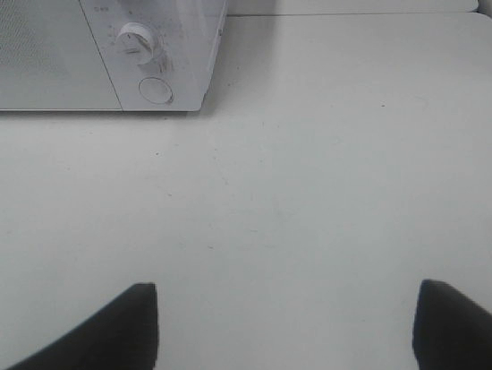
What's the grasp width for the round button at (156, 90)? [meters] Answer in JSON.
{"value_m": 0.035}

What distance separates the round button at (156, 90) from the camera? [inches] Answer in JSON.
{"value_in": 19.8}

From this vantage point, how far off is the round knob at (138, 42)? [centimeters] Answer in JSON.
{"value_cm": 44.0}

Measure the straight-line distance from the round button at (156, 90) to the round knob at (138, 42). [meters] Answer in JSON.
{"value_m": 0.071}

